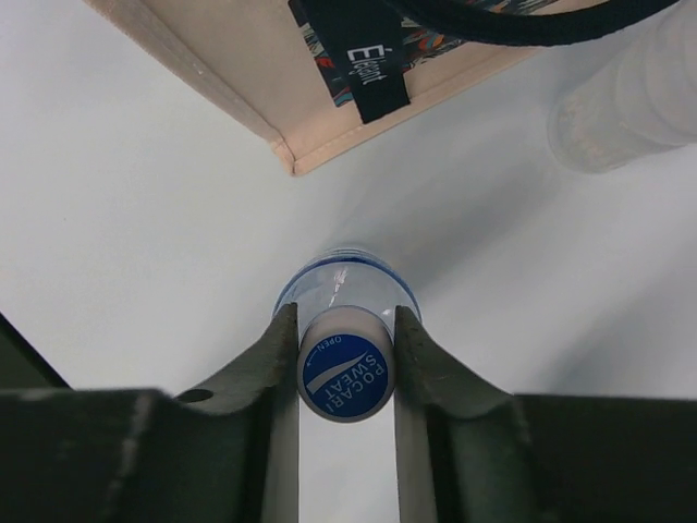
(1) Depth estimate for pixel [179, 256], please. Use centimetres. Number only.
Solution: 33.7
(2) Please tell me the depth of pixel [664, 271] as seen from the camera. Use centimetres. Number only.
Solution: 30.8
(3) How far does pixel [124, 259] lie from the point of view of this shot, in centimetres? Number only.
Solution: 34.1
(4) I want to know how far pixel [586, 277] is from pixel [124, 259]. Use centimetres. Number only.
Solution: 35.8
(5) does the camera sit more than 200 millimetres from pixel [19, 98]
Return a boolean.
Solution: True
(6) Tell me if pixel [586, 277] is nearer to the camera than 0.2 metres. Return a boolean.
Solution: False
